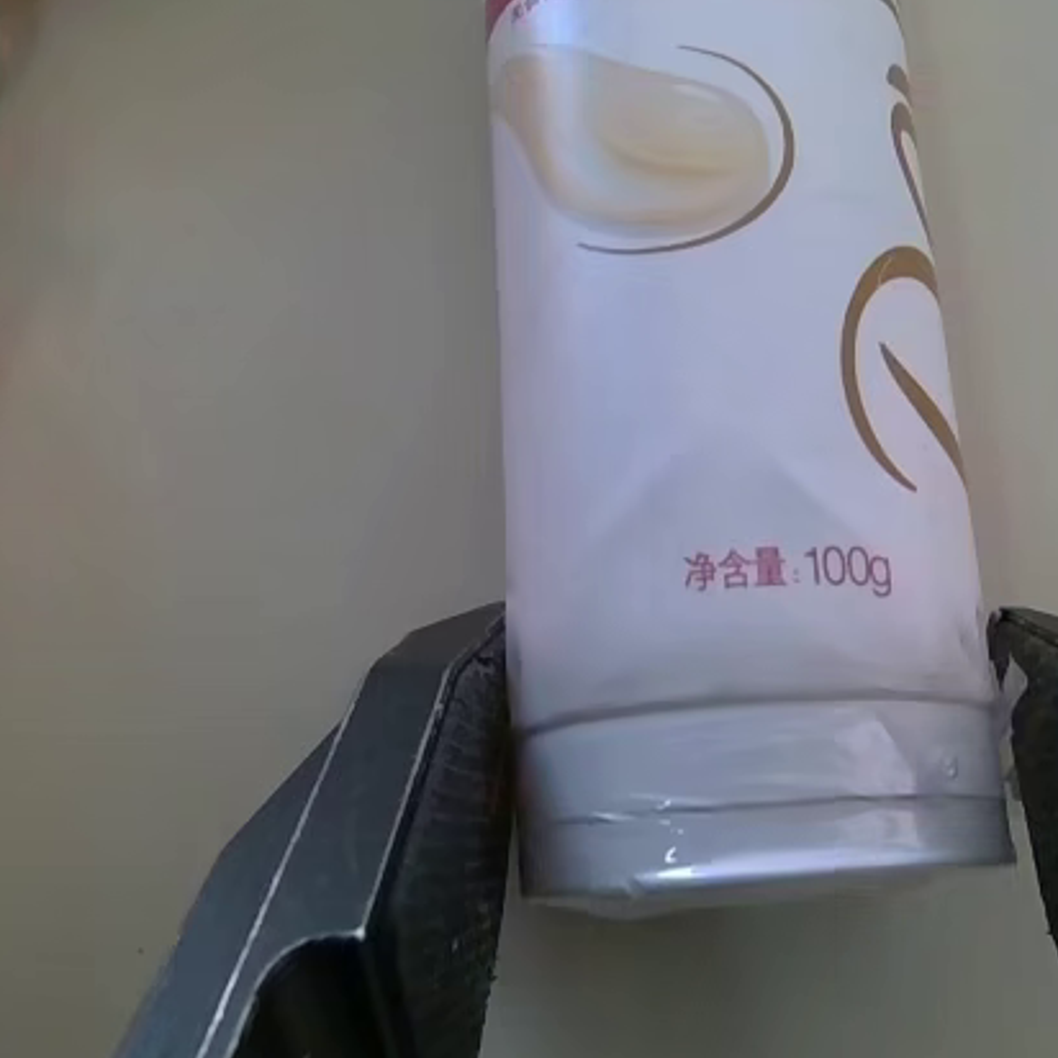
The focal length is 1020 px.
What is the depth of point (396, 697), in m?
0.08
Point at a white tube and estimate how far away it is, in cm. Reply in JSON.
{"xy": [753, 684], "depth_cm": 8.1}
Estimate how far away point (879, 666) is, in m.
0.08
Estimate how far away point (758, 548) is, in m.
0.08
